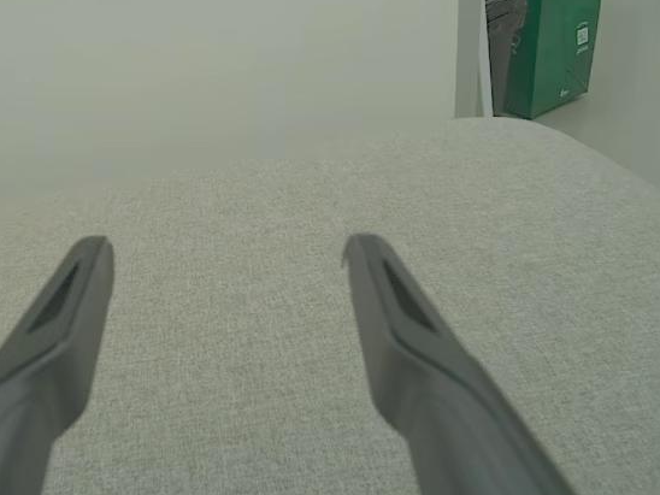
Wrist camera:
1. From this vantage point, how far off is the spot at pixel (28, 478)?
roughly 67 mm
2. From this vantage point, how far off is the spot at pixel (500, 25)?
roughly 1157 mm
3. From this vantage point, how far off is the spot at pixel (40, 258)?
roughly 357 mm
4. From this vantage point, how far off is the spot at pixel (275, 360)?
roughly 281 mm
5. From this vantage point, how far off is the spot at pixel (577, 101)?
roughly 1502 mm
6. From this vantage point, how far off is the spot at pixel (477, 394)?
roughly 79 mm
